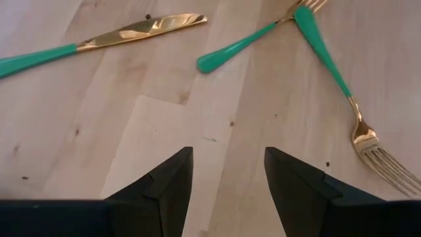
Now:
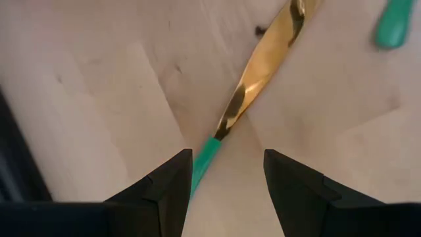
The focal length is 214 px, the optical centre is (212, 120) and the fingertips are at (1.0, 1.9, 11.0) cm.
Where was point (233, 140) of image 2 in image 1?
[84, 56]
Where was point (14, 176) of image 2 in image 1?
out of view
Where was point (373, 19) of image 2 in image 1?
[204, 53]
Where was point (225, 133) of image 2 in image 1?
[84, 51]
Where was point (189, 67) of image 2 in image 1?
[101, 8]
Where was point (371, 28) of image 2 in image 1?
[199, 57]
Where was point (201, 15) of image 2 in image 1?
out of view
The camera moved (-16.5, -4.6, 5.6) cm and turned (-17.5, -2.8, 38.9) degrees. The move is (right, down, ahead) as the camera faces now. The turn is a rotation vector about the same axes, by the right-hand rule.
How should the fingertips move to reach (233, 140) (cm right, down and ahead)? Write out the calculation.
Same point in image 1: (84, 56)
Lens distortion: small
Without the rotation = (84, 56) rotated by (17.5, 2.8, -38.9) degrees = (55, 87)
Shift in x = 55 - 233 = -178 px
Pixels from centre = 55 - 212 = -157 px
Depth = (focal length × move right - pixels from centre × move ahead) / shift = (214 × (-16.5) - (-157) × 5.6) / (-178) = (-3531 - (-879.2)) / (-178) = -2651.8 / (-178) = 14.9 cm
Right of the camera = (x - centre x) × depth / focal length = (233 - 212) × 14.9 / 214 = 1.5 cm
Down from the camera = (y - centre y) × depth / focal length = (140 - 120) × 14.9 / 214 = 1.4 cm
From the fingertips = (right, down, depth) - fingertips = (1.5, 1.4, 14.9) - (1.0, 1.9, 11.0) = (0.5, -0.5, 3.9) cm
Is that point where the fingertips would close? no
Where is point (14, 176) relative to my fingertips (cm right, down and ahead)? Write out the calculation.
Same point in image 1: out of view, so can't triangulate
Depth by eye ≈ 14.4 cm
Right of the camera = (x - centre x) × depth / focal length = (14 - 212) × 14.4 / 214 = -13.3 cm
Down from the camera = (y - centre y) × depth / focal length = (176 - 120) × 14.4 / 214 = 3.8 cm
From the fingertips = (right, down, depth) - fingertips = (-13.3, 3.8, 14.4) - (1.0, 1.9, 11.0) = (-14.3, 1.9, 3.4) cm
Is that point where the fingertips would close? no
